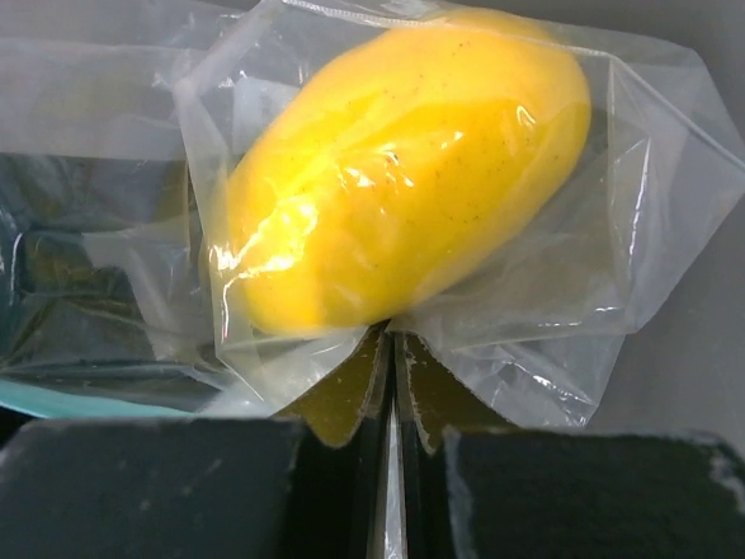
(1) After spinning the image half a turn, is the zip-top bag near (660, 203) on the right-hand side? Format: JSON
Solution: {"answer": "no"}
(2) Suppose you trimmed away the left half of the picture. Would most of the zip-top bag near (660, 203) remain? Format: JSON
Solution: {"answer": "yes"}
